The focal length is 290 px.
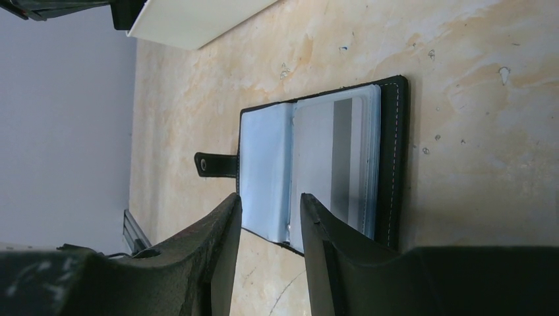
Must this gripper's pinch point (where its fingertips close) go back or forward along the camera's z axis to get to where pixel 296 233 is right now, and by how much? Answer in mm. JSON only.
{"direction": "forward", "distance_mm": 33}

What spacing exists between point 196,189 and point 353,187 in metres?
0.252

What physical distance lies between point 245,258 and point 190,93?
9.26 inches

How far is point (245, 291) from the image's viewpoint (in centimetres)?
24.8

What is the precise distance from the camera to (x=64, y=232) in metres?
0.717

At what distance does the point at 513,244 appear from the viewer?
0.327ft

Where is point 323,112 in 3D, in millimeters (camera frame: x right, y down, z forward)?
(25, -27, 163)

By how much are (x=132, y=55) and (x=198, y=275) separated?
84.8cm

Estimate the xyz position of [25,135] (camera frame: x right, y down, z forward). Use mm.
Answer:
(-590, -57, 653)

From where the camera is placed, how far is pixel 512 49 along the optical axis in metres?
0.102

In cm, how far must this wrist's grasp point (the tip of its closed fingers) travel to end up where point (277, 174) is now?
5.1

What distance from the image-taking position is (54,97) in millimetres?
677

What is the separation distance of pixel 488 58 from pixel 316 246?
0.096 m

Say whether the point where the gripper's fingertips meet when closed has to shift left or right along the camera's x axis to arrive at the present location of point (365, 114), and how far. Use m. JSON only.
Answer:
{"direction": "right", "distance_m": 0.046}

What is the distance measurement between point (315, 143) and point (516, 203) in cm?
9.6

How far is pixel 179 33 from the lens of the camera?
297 mm

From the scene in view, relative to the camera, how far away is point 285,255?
0.206m

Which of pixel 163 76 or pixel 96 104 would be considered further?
pixel 96 104

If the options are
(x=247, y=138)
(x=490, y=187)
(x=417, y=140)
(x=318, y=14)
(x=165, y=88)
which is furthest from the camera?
(x=165, y=88)

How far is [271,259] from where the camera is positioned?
0.219m

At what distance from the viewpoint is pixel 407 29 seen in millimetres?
134

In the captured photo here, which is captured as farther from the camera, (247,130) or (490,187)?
(247,130)

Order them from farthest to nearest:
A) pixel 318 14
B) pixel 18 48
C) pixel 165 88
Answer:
pixel 18 48 → pixel 165 88 → pixel 318 14

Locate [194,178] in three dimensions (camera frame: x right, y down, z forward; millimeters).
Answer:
(-108, 23, 359)

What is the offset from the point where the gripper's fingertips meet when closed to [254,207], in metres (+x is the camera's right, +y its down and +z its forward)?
(-0.015, 0.016, 0.072)

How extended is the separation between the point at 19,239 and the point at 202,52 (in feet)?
2.263
